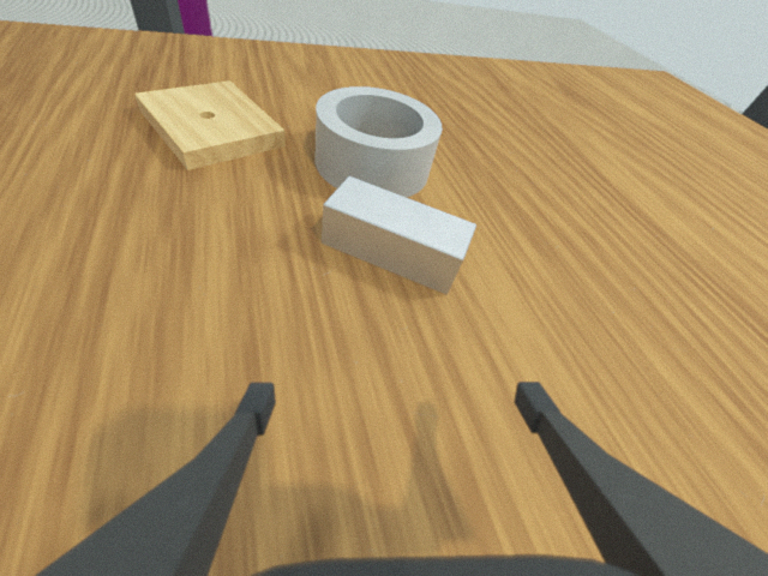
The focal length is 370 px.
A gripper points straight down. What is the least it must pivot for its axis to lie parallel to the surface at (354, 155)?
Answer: 0°
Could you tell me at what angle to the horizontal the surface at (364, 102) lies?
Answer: 90°
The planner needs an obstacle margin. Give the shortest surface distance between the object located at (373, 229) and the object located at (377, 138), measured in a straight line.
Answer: 2.7 cm
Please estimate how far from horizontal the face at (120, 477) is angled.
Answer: 0°
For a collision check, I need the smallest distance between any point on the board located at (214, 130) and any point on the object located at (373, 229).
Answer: 10.7 cm
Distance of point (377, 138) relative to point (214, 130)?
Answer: 14.4 cm
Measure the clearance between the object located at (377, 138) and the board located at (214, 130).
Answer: 3.0 cm
